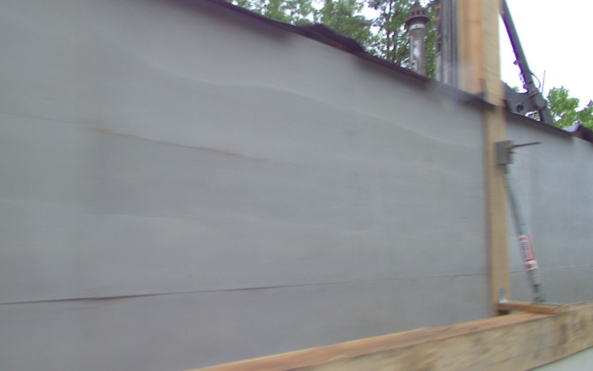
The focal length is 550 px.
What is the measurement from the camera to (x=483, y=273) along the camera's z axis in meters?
4.24

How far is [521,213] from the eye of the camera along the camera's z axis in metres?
4.84

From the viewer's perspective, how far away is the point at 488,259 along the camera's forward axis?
4.35 metres

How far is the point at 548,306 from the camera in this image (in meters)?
5.10

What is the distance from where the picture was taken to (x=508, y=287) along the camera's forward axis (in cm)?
446

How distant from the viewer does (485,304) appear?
4248 millimetres

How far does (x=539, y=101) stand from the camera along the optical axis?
16532mm

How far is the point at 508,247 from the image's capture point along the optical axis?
4.54 m

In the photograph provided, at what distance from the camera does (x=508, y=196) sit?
460cm
